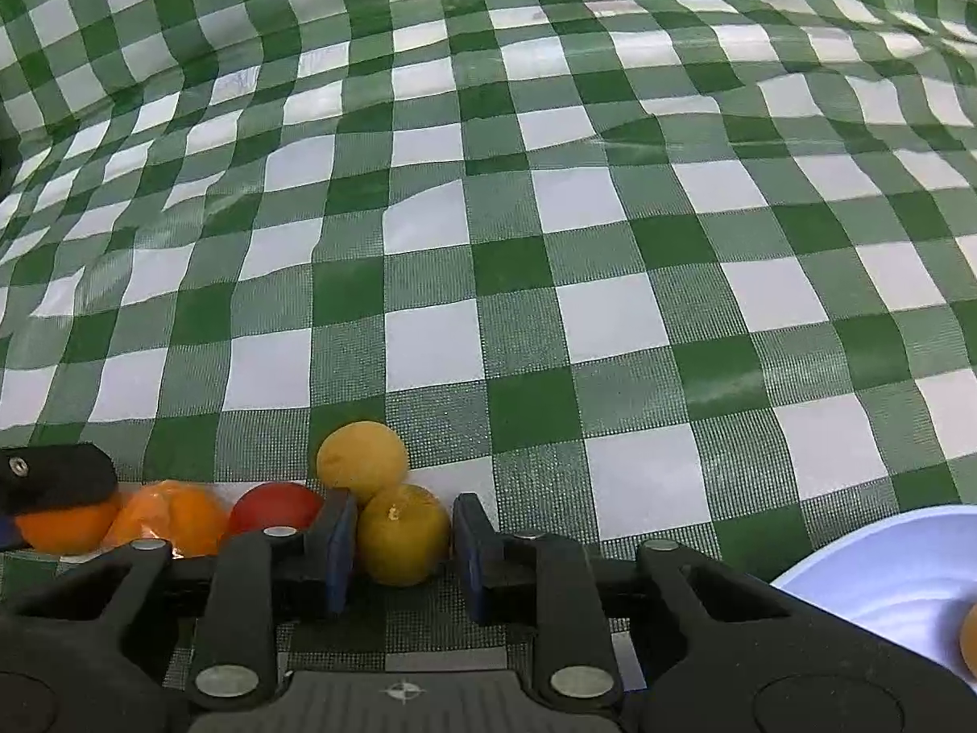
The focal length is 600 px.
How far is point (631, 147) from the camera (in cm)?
23.6
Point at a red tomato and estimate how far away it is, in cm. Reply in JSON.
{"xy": [265, 507], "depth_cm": 14.9}
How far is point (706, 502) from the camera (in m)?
0.151
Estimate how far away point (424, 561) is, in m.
0.130
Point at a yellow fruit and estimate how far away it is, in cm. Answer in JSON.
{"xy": [403, 528], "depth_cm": 13.0}
